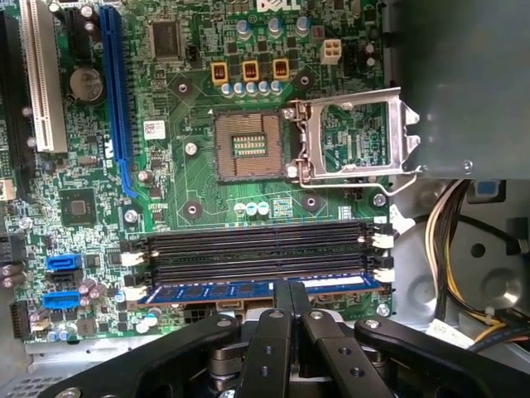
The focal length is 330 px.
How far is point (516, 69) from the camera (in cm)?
11.1
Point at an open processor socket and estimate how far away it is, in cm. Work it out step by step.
Location: (249, 145)
Edge pixels: (247, 112), (250, 179)
Size in pixels = √((250 − 247)² + (179 − 112)²) = 67 px
Physical size ≈ 4.1 cm
Distance = focal length × physical size ÷ size in pixels = 330 × 4.1 ÷ 67 = 20.2 cm
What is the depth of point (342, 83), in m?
0.20
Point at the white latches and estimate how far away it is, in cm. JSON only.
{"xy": [383, 274], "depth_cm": 19.4}
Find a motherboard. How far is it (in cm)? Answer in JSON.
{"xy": [100, 208], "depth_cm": 20.6}
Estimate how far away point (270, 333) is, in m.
0.10
